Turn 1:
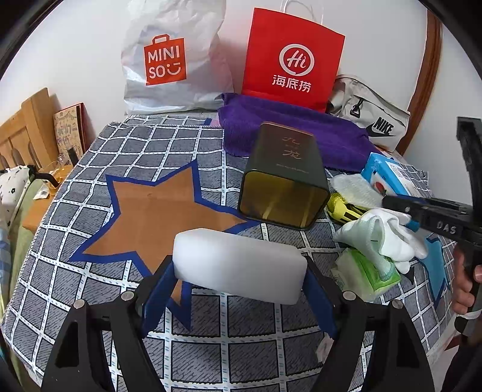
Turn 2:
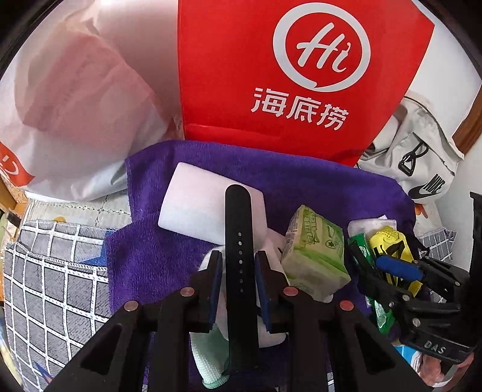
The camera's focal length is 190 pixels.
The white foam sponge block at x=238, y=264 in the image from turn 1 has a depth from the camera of 10 cm.
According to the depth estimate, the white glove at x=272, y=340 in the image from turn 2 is 10 cm from the camera.
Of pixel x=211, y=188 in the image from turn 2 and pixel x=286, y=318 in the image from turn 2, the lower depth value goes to pixel x=286, y=318 in the image from turn 2.
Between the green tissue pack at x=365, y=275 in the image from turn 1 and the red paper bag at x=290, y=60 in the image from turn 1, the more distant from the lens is the red paper bag.
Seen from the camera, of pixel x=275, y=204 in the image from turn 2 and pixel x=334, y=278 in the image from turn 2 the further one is pixel x=275, y=204 in the image from turn 2.
